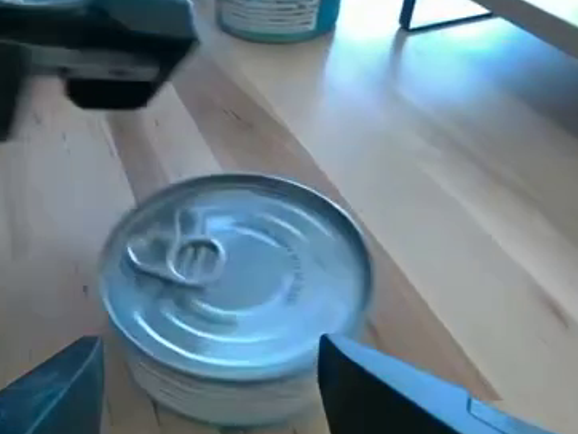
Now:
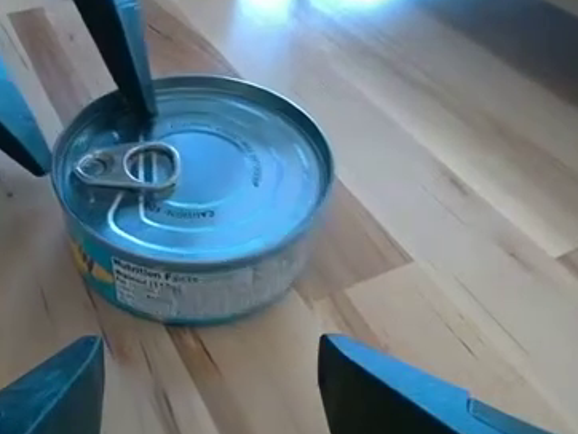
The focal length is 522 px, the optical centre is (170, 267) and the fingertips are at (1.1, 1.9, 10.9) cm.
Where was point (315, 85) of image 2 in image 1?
[398, 184]
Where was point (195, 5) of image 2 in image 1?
[279, 93]
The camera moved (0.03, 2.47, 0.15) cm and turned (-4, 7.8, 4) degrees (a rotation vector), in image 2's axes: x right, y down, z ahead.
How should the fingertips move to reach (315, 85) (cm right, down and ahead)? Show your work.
Same point in image 1: (398, 184)
Lens distortion: small
With the camera's turn undone = (398, 184) rotated by (4, -7.8, -4) degrees = (313, 138)
Disparity in y = 138 - 85 = 53 px
Pixels from centre = 138 - 267 = -129 px
Depth = (focal length × move down - pixels from centre × move ahead) / disparity = (522 × 2.47 - (-129) × 0.15) / 53 = (1289.34 - (-19.35)) / 53 = 1308.69 / 53 = 24.7 cm
Right of the camera = (x - centre x) × depth / focal length = (315 - 170) × 24.7 / 522 = 6.9 cm
Down from the camera = (y - centre y) × depth / focal length = (85 - 267) × 24.7 / 522 = -8.6 cm
From the fingertips = (right, down, depth) - fingertips = (6.9, -8.6, 24.7) - (1.1, 1.9, 10.9) = (5.8, -10.5, 13.8) cm
Is that point where the fingertips would close? no
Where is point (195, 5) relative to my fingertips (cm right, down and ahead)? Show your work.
Same point in image 1: (279, 93)
Lens distortion: small
With the camera's turn undone = (279, 93) rotated by (4, -7.8, -4) degrees = (195, 50)
Disparity in y = 50 - 5 = 45 px
Pixels from centre = 50 - 267 = -217 px
Depth = (focal length × move down - pixels from centre × move ahead) / disparity = (522 × 2.47 - (-217) × 0.15) / 45 = (1289.34 - (-32.55)) / 45 = 1321.89 / 45 = 29.4 cm
Right of the camera = (x - centre x) × depth / focal length = (195 - 170) × 29.4 / 522 = 1.4 cm
Down from the camera = (y - centre y) × depth / focal length = (5 - 267) × 29.4 / 522 = -14.8 cm
From the fingertips = (right, down, depth) - fingertips = (1.4, -14.8, 29.4) - (1.1, 1.9, 10.9) = (0.3, -16.7, 18.5) cm
Is that point where the fingertips would close? no
